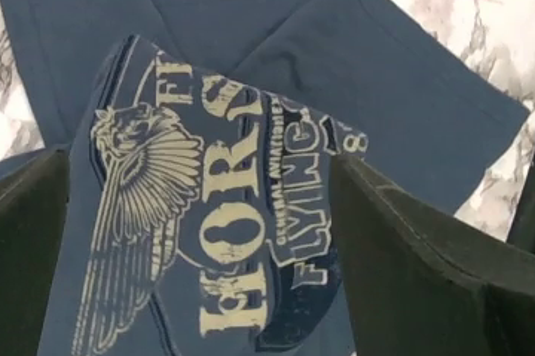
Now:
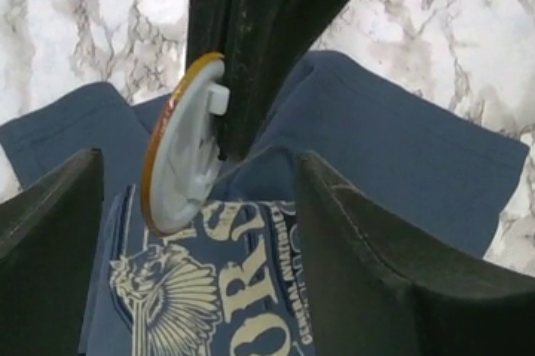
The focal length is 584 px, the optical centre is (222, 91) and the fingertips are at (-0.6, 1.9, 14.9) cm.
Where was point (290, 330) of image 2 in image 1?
[266, 226]
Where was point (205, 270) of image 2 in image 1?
[193, 142]
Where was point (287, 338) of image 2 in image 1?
[261, 234]
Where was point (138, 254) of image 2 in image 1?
[127, 109]
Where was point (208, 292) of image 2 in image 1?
[191, 166]
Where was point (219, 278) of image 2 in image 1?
[205, 154]
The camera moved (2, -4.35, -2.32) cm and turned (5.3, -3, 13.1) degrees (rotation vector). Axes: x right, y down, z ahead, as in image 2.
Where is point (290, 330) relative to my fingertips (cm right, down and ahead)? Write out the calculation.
Same point in image 1: (266, 226)
Lens distortion: small
With the camera's turn undone = (266, 226) rotated by (-5.3, 3, -13.1) degrees = (335, 267)
Shift in y = 267 − 330 = -63 px
Pixels from centre = 267 − 91 = 176 px
Depth = (focal length × move down − pixels from centre × move ahead) ÷ shift = (584 × (-4.35) − 176 × (-2.32)) ÷ (-63) = (-2540.4 − (-408.32)) ÷ (-63) = -2132.08 ÷ (-63) = 33.8 cm
Right of the camera = (x − centre x) × depth ÷ focal length = (290 − 222) × 33.8 ÷ 584 = 3.9 cm
Down from the camera = (y − centre y) × depth ÷ focal length = (330 − 91) × 33.8 ÷ 584 = 13.8 cm
Offset = (right, down, depth) − fingertips = (3.9, 13.8, 33.8) − (-0.6, 1.9, 14.9) = (4.5, 11.9, 18.9) cm
Is that point where the fingertips would close? no
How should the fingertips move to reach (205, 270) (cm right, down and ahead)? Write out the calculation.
Same point in image 1: (193, 142)
Lens distortion: small
With the camera's turn undone = (193, 142) rotated by (-5.3, 3, -13.1) degrees = (242, 198)
Shift in y = 198 − 270 = -72 px
Pixels from centre = 198 − 91 = 107 px
Depth = (focal length × move down − pixels from centre × move ahead) ÷ shift = (584 × (-4.35) − 107 × (-2.32)) ÷ (-72) = (-2540.4 − (-248.24)) ÷ (-72) = -2292.16 ÷ (-72) = 31.8 cm
Right of the camera = (x − centre x) × depth ÷ focal length = (205 − 222) × 31.8 ÷ 584 = -0.9 cm
Down from the camera = (y − centre y) × depth ÷ focal length = (270 − 91) × 31.8 ÷ 584 = 9.7 cm
Offset = (right, down, depth) − fingertips = (-0.9, 9.7, 31.8) − (-0.6, 1.9, 14.9) = (-0.3, 7.8, 16.9) cm
Is that point where the fingertips would close? no
